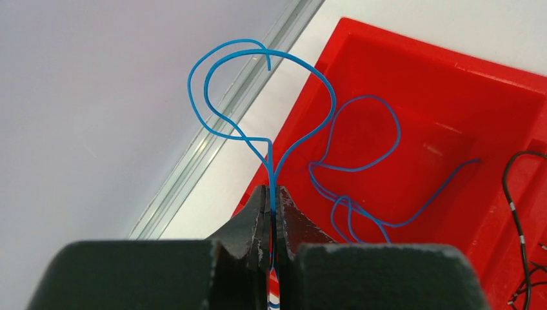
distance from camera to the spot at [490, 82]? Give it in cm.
about 13.9 cm
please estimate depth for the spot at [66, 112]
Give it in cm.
about 19.8 cm
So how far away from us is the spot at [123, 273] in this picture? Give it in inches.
about 1.2 in
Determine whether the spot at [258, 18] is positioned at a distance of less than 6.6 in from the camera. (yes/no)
no
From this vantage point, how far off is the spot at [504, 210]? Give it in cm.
about 12.4 cm
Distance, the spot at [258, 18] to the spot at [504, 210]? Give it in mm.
about 267 mm
